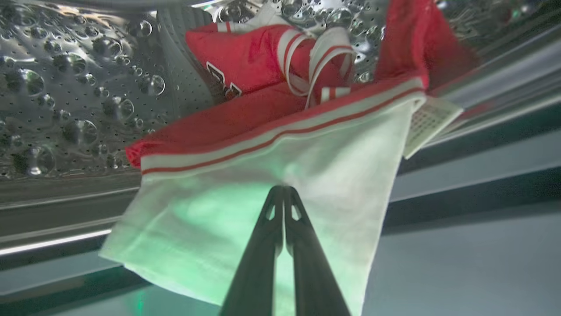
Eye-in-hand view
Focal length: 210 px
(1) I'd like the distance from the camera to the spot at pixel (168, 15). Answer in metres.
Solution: 0.237 m
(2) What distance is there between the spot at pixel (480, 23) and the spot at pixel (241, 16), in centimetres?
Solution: 23.7 cm
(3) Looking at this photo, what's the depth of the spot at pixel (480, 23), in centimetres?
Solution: 14.3 cm
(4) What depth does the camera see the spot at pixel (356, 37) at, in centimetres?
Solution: 22.9 cm
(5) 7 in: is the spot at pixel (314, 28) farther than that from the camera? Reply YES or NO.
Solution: YES
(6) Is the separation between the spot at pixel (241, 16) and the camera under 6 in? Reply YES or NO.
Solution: NO
